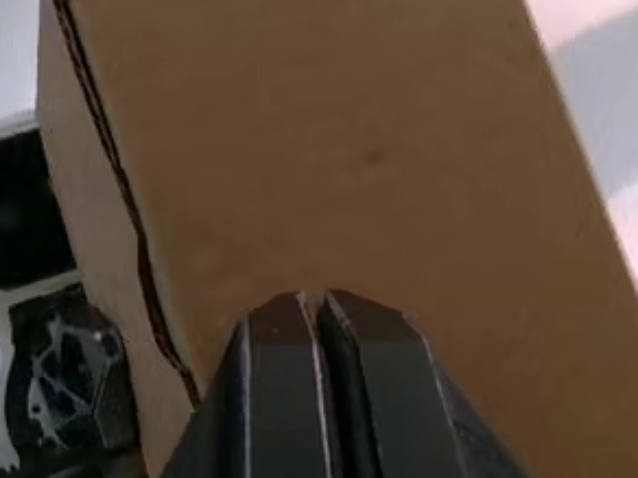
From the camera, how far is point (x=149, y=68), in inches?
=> roughly 4.3 inches
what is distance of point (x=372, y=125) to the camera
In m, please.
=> roughly 0.120 metres
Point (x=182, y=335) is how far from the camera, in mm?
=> roughly 109 millimetres
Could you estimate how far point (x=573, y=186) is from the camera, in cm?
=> roughly 12.6 centimetres
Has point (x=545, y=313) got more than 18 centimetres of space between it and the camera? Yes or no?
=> no
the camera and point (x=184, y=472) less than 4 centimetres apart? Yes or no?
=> no
